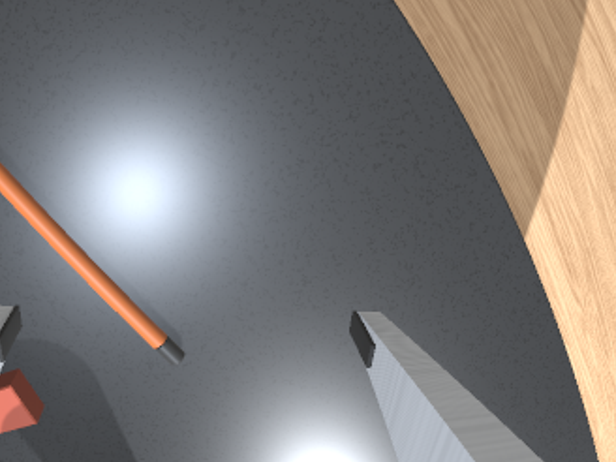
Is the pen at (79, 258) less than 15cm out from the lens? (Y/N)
N.

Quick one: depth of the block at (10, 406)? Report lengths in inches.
About 9.6in from the camera.

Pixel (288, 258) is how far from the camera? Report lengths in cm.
Roughly 25.9cm from the viewpoint.

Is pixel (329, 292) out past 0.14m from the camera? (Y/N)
Y.

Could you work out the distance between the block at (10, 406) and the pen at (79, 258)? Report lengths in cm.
~10.0cm

